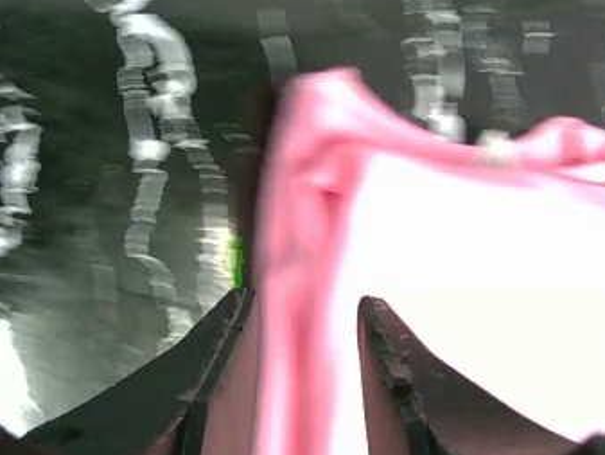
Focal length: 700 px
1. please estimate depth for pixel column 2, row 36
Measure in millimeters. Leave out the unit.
196
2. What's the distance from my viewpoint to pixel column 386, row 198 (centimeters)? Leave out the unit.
25.1
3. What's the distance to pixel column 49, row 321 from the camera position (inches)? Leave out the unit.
8.3
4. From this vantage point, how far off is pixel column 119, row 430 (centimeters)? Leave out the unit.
7.6
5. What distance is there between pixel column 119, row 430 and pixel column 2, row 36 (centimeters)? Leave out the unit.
15.5
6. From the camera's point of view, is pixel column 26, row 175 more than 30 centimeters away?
No
